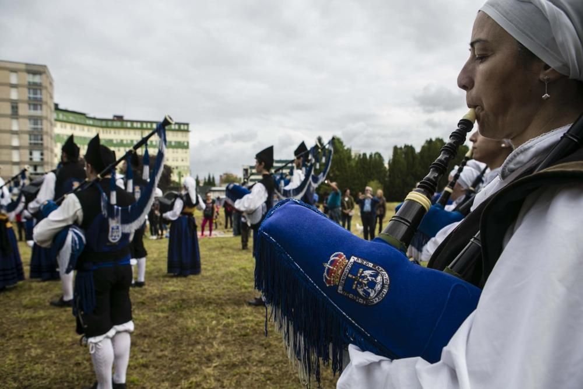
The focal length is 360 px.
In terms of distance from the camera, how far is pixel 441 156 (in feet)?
4.11

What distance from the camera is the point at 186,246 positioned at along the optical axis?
846cm

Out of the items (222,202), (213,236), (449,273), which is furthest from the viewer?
(222,202)

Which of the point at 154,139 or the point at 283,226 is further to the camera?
the point at 154,139

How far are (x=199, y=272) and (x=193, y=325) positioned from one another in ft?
11.3

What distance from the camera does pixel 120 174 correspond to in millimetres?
8773

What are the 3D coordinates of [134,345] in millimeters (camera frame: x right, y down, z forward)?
(-2057, 1977, 4664)

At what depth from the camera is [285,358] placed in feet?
14.1

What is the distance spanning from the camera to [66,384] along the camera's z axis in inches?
149

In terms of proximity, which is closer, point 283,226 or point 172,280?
point 283,226

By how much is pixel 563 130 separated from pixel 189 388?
393 cm

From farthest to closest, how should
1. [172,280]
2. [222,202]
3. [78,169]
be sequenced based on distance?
[222,202] > [172,280] > [78,169]

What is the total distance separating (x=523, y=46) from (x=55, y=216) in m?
3.84

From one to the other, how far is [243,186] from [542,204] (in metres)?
7.51

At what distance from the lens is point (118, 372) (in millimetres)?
3646

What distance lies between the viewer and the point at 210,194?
17.7 m

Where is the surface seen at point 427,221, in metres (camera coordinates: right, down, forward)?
(1.13, 0.23, 2.97)

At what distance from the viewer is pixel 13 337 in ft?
16.2

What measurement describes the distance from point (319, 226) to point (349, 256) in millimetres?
135

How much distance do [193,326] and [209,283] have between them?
2.55m

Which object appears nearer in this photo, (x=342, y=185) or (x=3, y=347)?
(x=3, y=347)

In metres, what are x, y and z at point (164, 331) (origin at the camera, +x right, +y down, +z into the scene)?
(-1.82, 1.97, 5.12)

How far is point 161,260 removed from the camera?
10.5 m
